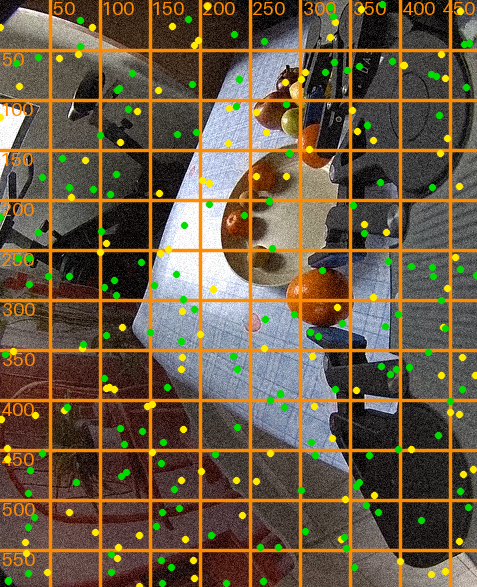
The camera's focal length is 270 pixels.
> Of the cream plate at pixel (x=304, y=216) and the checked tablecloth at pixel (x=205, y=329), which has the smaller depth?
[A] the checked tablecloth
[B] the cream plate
B
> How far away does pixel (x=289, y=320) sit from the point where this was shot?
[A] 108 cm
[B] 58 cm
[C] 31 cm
C
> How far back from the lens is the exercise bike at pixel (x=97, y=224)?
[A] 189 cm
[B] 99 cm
B
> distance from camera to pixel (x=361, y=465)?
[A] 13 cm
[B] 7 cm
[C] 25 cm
B
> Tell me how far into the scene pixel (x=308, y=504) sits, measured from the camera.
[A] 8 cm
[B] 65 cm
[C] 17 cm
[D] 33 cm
B
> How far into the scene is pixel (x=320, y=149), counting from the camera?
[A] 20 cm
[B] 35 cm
A
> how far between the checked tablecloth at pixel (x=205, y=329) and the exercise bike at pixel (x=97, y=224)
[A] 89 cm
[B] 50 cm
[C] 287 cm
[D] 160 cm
A
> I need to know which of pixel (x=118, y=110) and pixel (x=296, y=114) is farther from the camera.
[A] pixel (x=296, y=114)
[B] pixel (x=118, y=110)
B
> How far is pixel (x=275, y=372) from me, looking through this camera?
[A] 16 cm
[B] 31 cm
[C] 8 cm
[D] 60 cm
B
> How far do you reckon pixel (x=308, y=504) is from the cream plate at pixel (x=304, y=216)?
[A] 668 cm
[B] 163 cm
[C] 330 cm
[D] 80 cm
D
